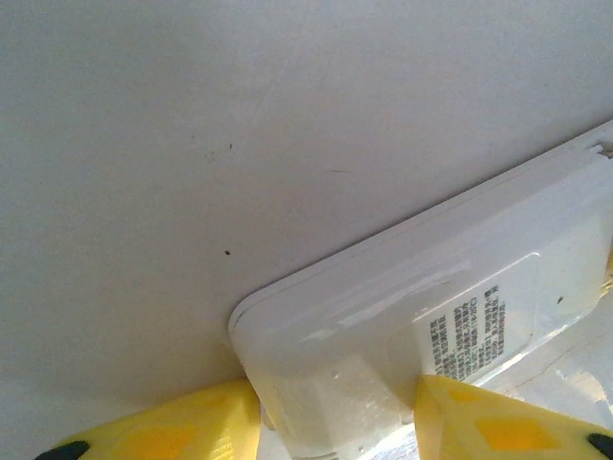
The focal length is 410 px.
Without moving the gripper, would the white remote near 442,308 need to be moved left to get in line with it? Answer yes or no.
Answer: yes
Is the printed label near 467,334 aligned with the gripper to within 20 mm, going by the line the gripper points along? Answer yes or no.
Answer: no
